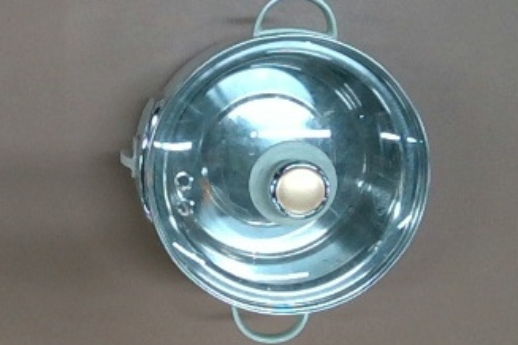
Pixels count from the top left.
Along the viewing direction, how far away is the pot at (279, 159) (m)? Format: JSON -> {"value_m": 0.480}
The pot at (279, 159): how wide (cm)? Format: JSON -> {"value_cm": 24.1}
